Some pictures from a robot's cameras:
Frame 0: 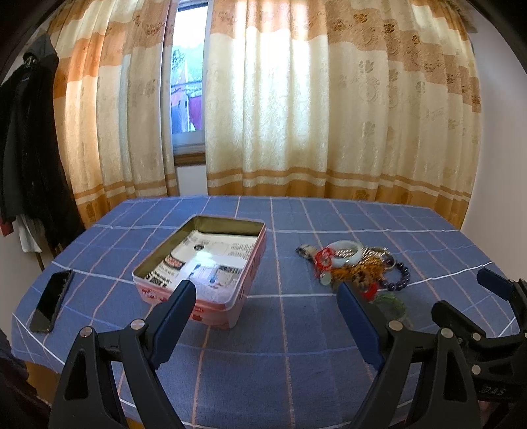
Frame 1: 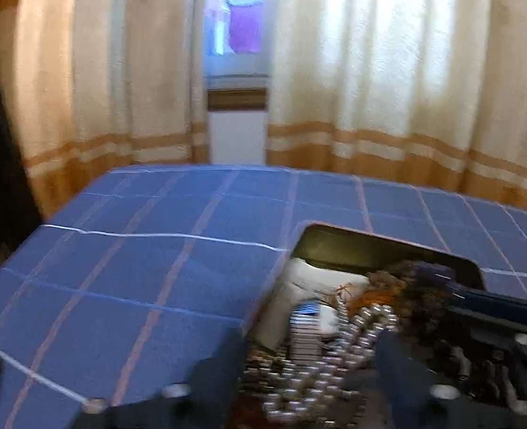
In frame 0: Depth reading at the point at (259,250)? 0.320 meters
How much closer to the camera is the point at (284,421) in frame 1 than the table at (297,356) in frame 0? 0.074 meters
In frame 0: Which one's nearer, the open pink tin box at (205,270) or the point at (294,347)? The point at (294,347)
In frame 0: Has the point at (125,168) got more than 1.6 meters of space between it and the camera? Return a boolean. False
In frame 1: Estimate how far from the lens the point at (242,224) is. 0.306 meters
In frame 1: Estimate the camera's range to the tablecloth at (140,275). 0.240 meters
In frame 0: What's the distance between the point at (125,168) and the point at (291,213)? 0.839 meters
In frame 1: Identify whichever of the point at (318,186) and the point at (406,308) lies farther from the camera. The point at (318,186)
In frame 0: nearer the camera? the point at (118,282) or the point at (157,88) The point at (118,282)
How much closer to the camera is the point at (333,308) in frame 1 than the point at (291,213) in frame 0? 0.326 meters
